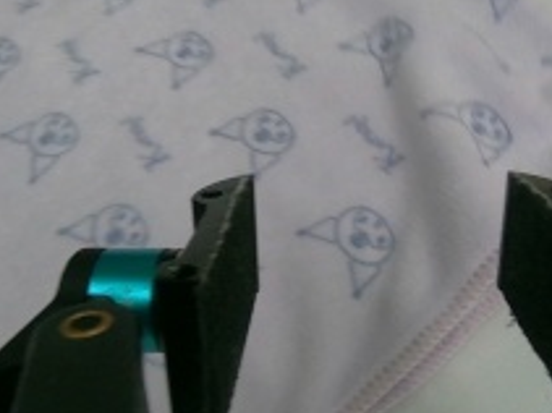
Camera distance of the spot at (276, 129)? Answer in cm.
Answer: 20.8 centimeters.
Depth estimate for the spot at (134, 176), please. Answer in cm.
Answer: 20.5 centimeters.
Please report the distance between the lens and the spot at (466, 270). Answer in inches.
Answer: 6.9 inches.
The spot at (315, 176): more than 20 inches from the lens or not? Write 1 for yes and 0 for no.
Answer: 0
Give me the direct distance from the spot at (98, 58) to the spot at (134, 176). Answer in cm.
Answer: 6.1 centimeters.
